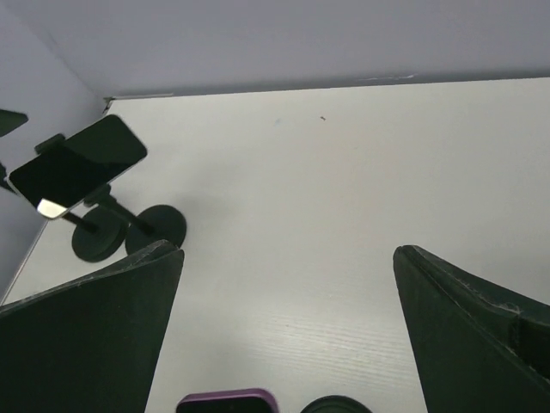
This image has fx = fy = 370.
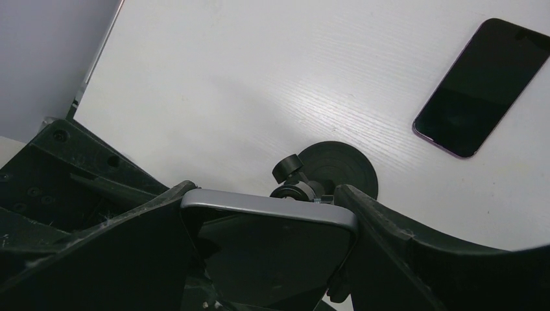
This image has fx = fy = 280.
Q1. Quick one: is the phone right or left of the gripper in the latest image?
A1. right

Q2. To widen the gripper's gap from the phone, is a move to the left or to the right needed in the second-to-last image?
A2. right

